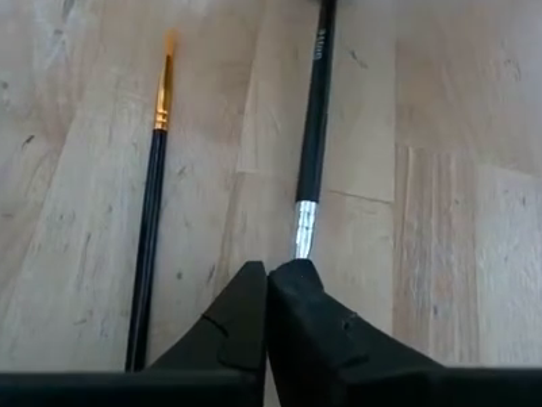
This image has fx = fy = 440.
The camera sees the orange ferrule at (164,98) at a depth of 14 centimetres.
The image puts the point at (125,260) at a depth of 12 centimetres.
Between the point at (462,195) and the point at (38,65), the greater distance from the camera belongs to the point at (462,195).
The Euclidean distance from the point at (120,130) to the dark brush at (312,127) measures 6 centimetres.
